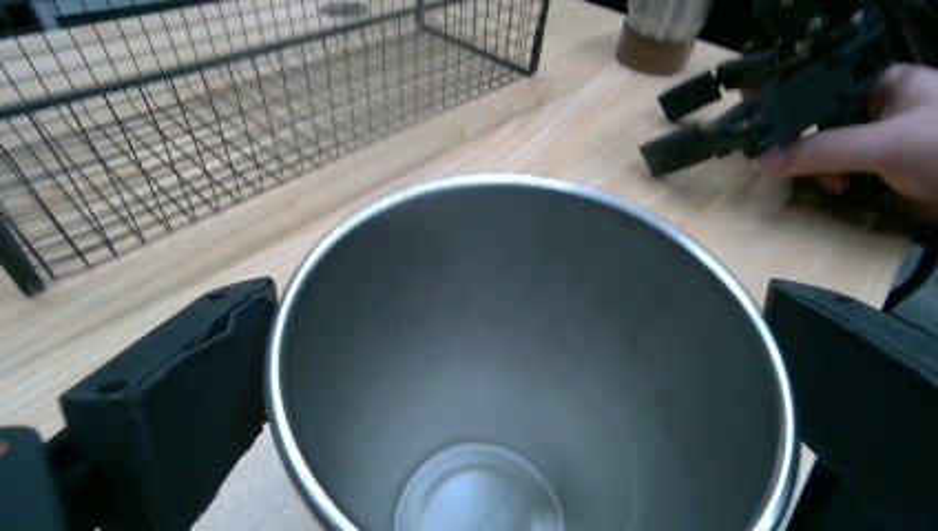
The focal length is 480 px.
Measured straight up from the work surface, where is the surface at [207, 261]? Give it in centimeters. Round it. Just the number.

0

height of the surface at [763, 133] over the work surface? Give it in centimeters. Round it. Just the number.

5

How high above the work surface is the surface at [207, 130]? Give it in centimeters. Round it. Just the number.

0

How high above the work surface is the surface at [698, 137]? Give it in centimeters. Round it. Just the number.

4

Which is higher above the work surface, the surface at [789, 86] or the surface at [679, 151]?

surface at [789, 86]

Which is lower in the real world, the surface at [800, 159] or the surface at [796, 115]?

surface at [800, 159]

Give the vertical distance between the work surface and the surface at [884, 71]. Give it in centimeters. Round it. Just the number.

8

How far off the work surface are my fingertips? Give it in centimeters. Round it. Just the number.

9

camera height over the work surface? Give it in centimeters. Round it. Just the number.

18

